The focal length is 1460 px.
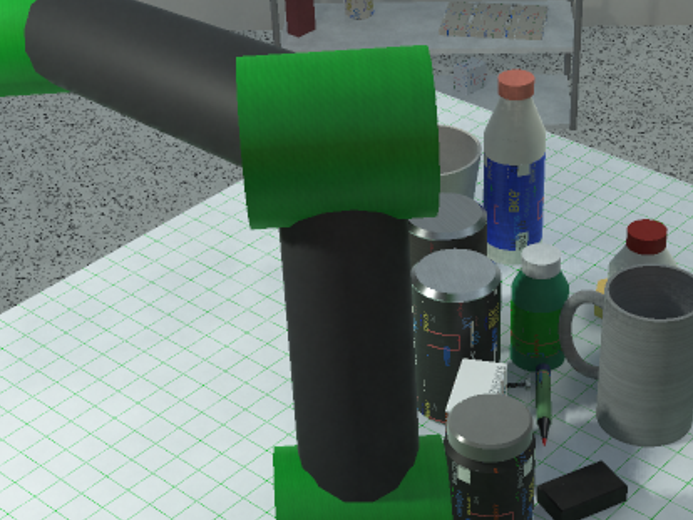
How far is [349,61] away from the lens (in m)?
0.754

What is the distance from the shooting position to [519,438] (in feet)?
2.992

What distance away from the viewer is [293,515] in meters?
0.814

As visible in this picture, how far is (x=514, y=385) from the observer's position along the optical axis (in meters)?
1.119

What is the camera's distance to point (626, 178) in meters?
1.382

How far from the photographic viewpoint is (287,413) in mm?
1113

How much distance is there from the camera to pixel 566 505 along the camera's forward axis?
3.244ft

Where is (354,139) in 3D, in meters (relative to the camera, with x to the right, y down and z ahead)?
(0.004, -0.060, 0.735)

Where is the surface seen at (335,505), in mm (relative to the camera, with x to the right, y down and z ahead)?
(-6, 139, 816)

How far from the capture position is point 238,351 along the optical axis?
3.879 feet

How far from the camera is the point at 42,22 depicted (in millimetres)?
966
